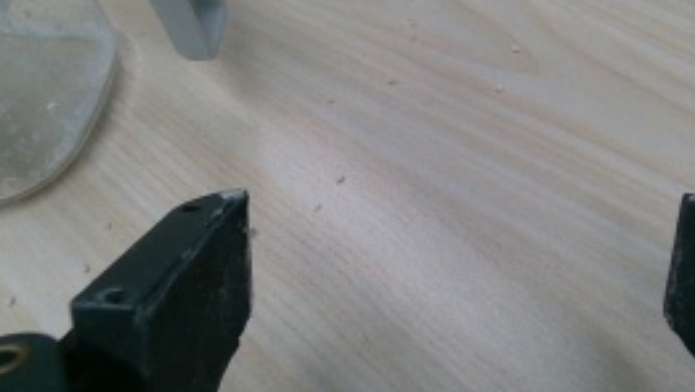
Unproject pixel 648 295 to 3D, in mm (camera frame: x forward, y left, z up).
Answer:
(117, -64, -21)

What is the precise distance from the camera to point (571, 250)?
12.5 cm

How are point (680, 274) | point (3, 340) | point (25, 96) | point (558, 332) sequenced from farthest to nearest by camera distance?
point (25, 96) > point (558, 332) > point (680, 274) > point (3, 340)

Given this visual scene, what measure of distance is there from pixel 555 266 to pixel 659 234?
2.6cm

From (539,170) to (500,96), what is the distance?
2.7cm

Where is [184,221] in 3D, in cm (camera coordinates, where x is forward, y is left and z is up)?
(8.3, 2.2, -0.3)

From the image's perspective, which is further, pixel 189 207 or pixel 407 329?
pixel 407 329

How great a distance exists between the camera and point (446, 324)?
119 millimetres

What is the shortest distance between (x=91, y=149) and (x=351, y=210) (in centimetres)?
7.3

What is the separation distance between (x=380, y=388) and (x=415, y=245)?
3.3cm

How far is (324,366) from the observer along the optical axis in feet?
0.385

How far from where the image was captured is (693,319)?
3.28 inches

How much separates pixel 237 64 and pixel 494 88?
7.5 centimetres

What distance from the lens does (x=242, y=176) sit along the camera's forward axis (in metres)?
0.147

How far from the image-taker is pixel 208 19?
13.6 centimetres

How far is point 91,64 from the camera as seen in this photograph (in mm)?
171

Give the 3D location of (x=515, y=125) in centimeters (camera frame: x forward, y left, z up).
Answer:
(14.7, -4.4, 1.8)

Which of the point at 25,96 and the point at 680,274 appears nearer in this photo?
the point at 680,274

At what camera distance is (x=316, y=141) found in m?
0.151

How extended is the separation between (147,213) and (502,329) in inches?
3.45

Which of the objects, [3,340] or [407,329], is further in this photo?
[407,329]

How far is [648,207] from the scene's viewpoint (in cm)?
12.9

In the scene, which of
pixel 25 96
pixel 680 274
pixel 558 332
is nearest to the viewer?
pixel 680 274
